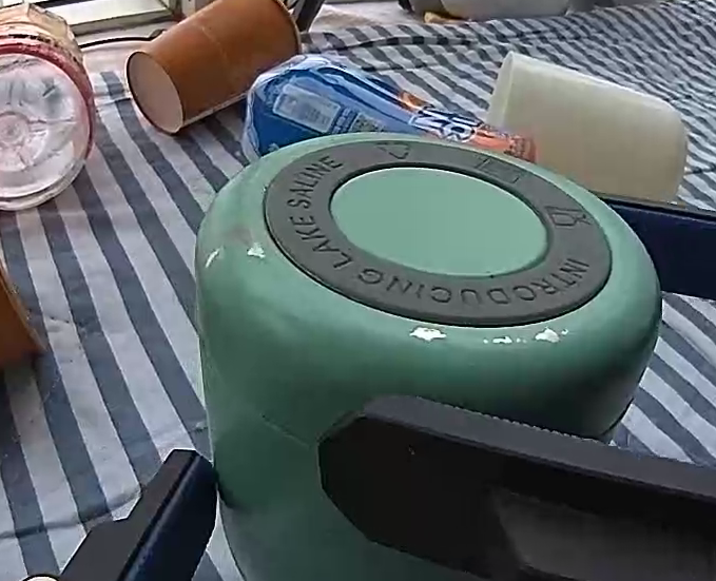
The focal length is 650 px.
Operator: Could you check which is nearer to the camera, the surface at 605,234 or the surface at 100,296?
Robot: It's the surface at 605,234.
Operator: Tell me the distance from the camera to the surface at 431,527. Use inches.
Robot: The depth is 2.7 inches.
Operator: Less than 10 inches between the lens and the surface at 114,372? (yes/no)
Robot: yes
Operator: What is the true 3D distance from the surface at 431,527 to the surface at 392,163, in inches?
Robot: I get 2.7 inches.
